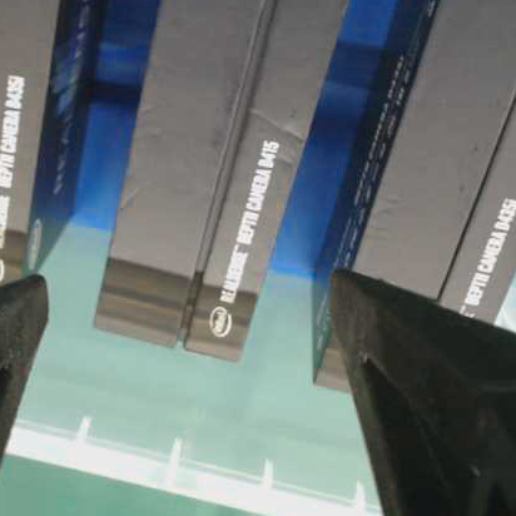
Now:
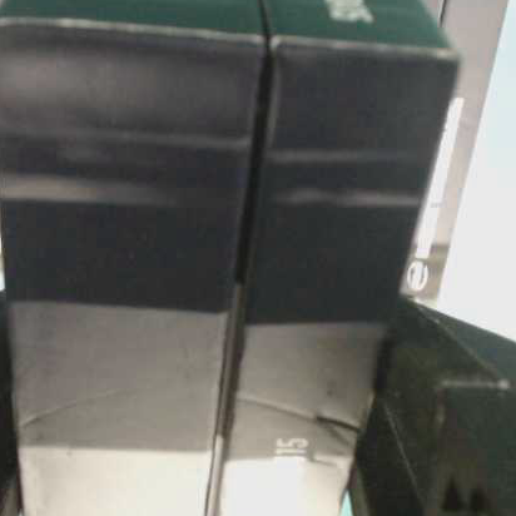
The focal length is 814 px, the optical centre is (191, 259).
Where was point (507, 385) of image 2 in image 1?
on the gripper
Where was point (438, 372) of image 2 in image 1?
on the gripper
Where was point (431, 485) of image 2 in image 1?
on the gripper
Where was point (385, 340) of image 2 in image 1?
on the gripper
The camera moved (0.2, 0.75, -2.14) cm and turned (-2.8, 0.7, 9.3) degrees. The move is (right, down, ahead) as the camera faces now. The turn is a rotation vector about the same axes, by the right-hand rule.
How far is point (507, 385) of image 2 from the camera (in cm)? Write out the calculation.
Match in image 1: it moves with the camera, so can't triangulate
Depth by eye ~ 9.3 cm
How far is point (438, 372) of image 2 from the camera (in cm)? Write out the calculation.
Match in image 1: it moves with the camera, so can't triangulate
Depth by eye ~ 9.8 cm
